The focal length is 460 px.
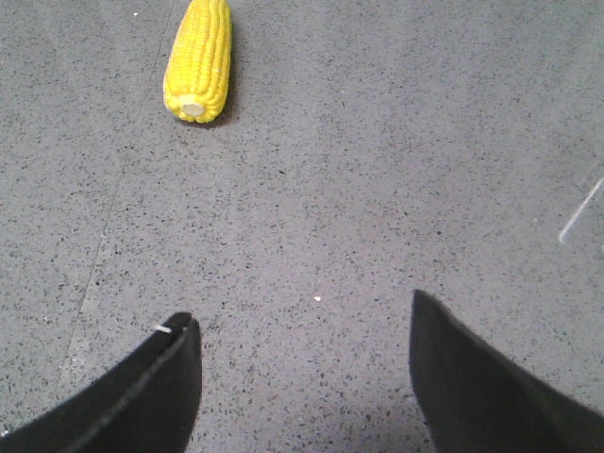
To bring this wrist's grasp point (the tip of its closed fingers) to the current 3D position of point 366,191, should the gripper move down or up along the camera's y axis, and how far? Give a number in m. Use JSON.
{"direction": "up", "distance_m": 0.051}

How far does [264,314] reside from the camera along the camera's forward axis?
29.4 cm

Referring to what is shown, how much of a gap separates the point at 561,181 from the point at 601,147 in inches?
2.39

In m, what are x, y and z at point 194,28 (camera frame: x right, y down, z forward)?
(-0.091, -0.163, 0.408)

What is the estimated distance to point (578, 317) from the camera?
0.978 feet

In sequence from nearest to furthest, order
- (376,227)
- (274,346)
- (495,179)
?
(274,346), (376,227), (495,179)

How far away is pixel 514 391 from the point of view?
0.075 m

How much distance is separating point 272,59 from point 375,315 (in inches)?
10.87

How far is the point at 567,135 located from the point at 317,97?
0.709ft

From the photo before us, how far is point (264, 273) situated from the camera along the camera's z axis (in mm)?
311

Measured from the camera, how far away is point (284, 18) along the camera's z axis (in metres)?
0.496

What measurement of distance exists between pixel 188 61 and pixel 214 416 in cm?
26.8

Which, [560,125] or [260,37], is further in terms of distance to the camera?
[260,37]

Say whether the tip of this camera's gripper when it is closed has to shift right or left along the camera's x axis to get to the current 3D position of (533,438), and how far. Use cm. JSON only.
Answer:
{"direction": "right", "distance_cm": 2.8}

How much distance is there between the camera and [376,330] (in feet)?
0.948

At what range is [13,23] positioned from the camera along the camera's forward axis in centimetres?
47.9

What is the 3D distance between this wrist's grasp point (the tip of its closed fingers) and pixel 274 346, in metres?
0.172

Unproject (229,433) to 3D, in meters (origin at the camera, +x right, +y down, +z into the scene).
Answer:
(-0.037, 0.118, 0.252)

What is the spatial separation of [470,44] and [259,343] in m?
0.374

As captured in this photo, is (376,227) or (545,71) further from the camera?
(545,71)

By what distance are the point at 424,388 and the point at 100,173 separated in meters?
0.320

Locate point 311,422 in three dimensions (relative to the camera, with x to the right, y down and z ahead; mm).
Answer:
(7, 113, 257)

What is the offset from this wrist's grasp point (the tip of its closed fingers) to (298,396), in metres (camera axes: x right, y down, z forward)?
(-0.003, 0.071, 0.148)

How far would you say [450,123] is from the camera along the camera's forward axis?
0.405 metres

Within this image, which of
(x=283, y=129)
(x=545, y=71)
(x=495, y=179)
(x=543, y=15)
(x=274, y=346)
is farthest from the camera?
(x=543, y=15)

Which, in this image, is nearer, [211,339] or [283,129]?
[211,339]

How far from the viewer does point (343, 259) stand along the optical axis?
0.319 meters
